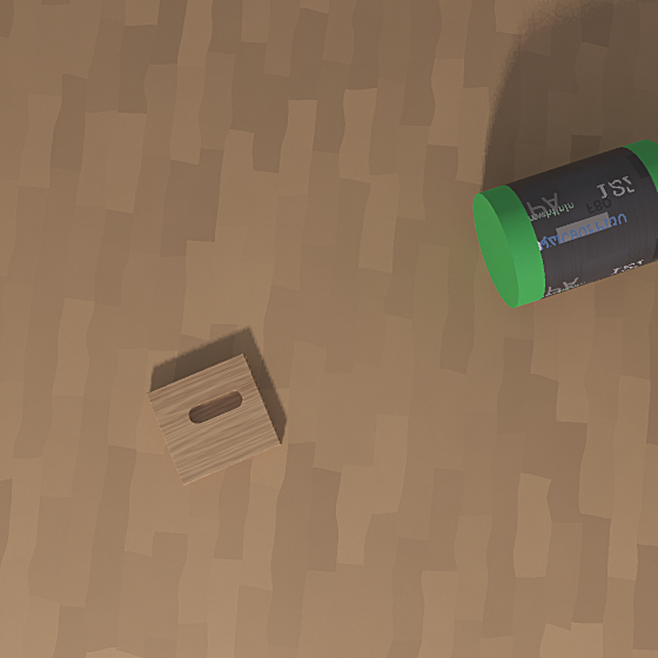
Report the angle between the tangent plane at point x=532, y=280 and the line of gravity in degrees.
44°

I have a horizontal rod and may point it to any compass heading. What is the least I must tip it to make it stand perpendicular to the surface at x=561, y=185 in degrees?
54°

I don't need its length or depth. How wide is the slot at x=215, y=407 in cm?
1.0 centimeters

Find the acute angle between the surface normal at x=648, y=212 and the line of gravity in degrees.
16°

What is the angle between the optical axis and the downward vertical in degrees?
6°

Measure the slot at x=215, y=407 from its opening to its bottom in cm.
0.7 centimeters

